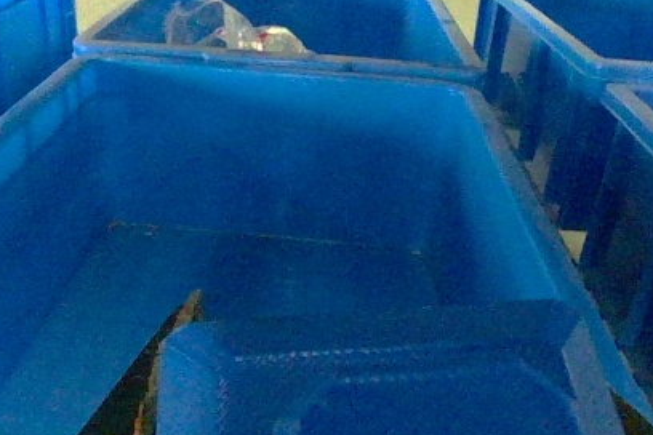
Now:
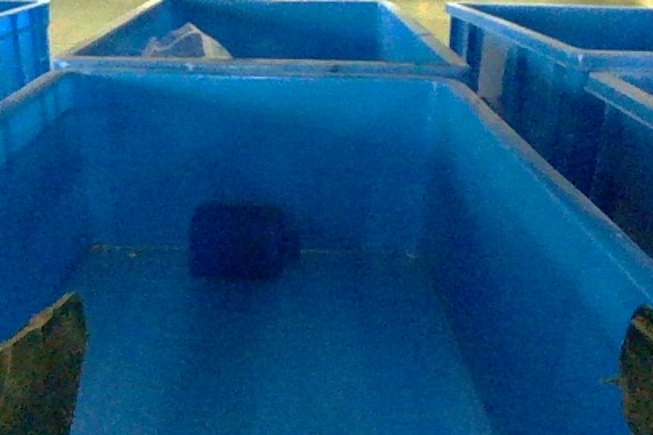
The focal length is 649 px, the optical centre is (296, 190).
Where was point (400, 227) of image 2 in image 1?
[406, 225]
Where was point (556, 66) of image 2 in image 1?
[575, 72]
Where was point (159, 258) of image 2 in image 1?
[171, 240]
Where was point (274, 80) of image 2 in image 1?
[290, 77]
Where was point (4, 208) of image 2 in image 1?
[23, 206]
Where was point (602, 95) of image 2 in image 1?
[615, 111]
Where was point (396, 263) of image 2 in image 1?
[399, 259]
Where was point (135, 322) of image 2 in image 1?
[145, 307]
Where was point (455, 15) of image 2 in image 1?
out of view
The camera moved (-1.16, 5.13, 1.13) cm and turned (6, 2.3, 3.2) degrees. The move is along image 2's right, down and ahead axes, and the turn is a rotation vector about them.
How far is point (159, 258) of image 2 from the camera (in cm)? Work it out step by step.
Match in image 1: (171, 240)
Lens distortion: small
Corrected for the turn = (171, 240) rotated by (-6, -2.3, -3.2) degrees = (147, 318)
Parallax in y = 318 - 258 = 60 px
Pixels from centre = 318 - 190 = 128 px
Depth = (focal length * move down - pixels from centre * move ahead) / parallax = (649 * 5.13 - 128 * 1.13) / 60 = (3329.37 - 144.64) / 60 = 3184.73 / 60 = 53.1 cm
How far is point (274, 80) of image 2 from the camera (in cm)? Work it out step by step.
Match in image 1: (290, 77)
Lens distortion: small
Corrected for the turn = (290, 77) rotated by (-6, -2.3, -3.2) degrees = (260, 147)
Parallax in y = 147 - 80 = 67 px
Pixels from centre = 147 - 190 = -43 px
Depth = (focal length * move down - pixels from centre * move ahead) / parallax = (649 * 5.13 - (-43) * 1.13) / 67 = (3329.37 - (-48.59)) / 67 = 3377.96 / 67 = 50.4 cm
